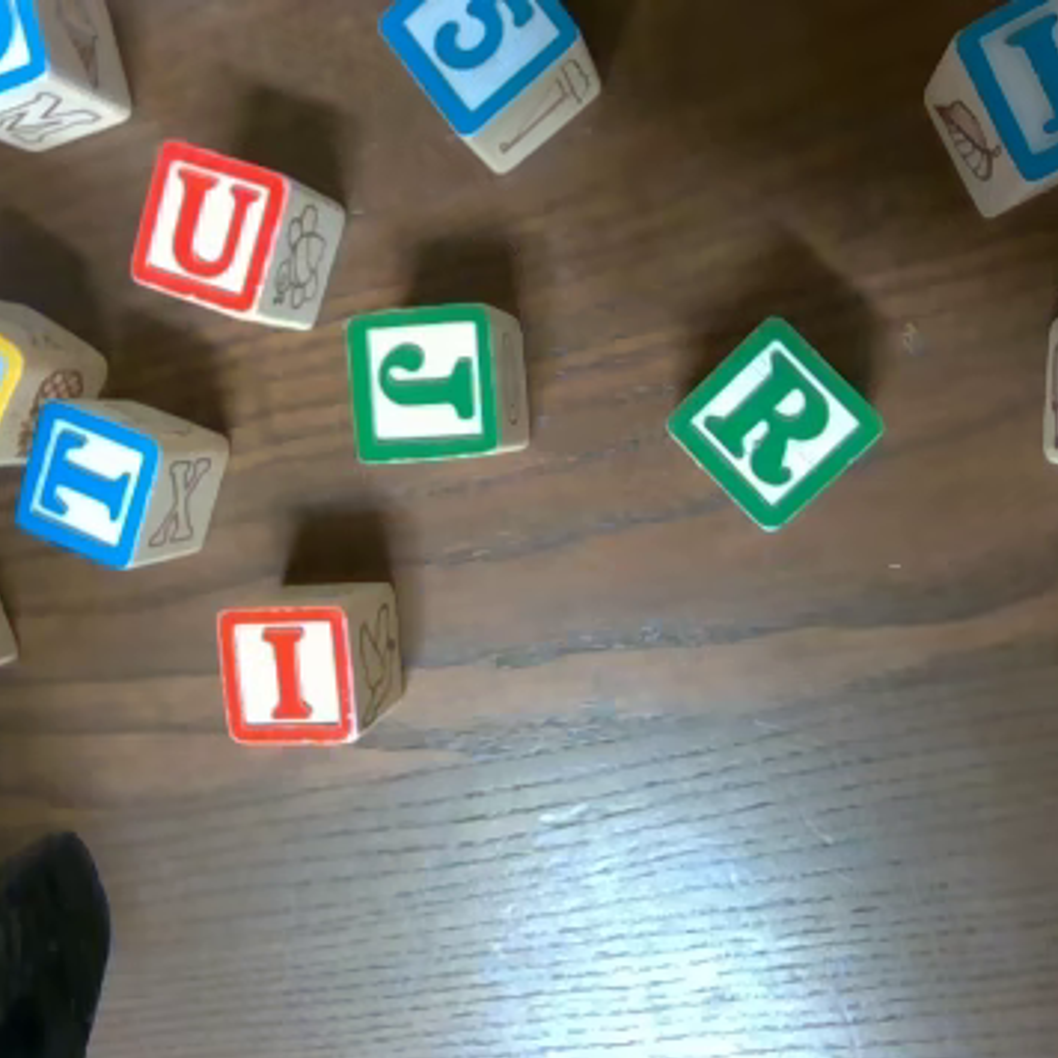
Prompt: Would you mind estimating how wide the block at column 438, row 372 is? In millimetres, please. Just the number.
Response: 35

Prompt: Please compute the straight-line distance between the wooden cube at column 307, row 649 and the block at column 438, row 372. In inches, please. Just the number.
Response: 2.5

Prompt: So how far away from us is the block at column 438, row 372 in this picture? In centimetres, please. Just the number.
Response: 19.2

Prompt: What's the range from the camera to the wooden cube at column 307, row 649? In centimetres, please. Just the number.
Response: 20.4

